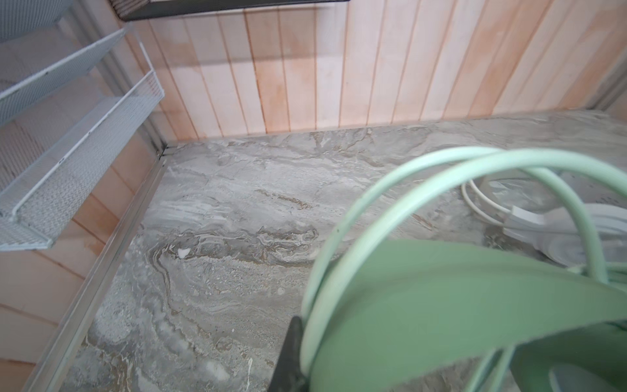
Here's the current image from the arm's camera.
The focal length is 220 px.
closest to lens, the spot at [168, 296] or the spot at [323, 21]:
the spot at [168, 296]
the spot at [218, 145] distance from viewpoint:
551 millimetres
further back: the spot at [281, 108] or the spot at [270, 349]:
the spot at [281, 108]
